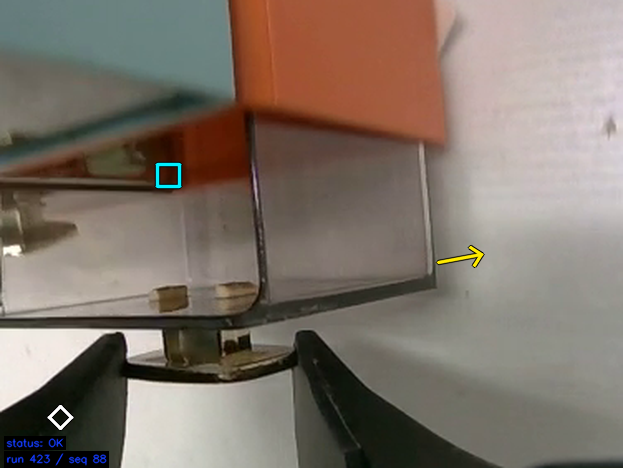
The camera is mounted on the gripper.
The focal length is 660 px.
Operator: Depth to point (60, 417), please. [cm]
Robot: 9.0 cm
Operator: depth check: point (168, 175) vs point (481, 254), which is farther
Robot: point (168, 175)
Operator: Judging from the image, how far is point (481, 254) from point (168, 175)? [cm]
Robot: 9.2 cm
